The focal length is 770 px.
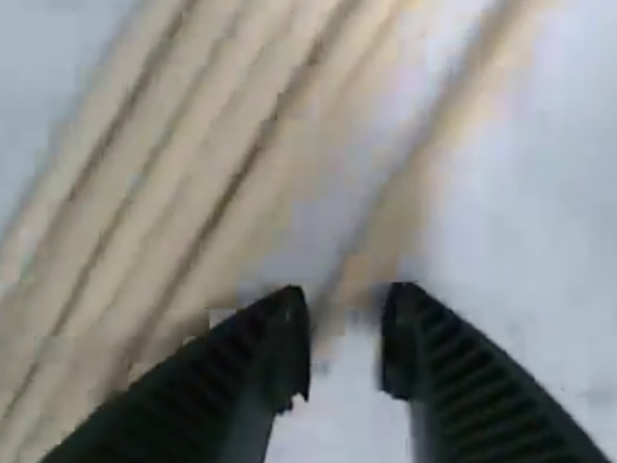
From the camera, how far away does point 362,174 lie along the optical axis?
13.0 centimetres

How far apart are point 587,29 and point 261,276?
6.8cm

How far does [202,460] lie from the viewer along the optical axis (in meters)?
0.095

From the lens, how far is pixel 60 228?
13.7 cm

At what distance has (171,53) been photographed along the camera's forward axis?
0.413 ft

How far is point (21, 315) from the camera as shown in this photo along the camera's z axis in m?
0.143

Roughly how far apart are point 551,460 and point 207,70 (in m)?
0.078

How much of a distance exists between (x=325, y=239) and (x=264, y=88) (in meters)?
0.028

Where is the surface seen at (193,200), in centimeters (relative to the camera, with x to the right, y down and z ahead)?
(-2.0, -0.5, 13.3)

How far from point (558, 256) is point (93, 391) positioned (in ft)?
0.287

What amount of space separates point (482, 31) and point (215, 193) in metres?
0.052

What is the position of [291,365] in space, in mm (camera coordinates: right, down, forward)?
(-3, 21, 122)

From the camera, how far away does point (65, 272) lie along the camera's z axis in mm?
139

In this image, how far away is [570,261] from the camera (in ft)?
0.426

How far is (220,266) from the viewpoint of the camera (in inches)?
5.40

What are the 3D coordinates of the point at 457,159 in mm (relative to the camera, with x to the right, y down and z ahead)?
(25, -12, 127)

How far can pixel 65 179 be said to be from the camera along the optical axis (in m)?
0.134

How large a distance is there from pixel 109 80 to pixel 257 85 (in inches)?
0.98

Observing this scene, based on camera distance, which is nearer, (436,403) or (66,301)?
(436,403)
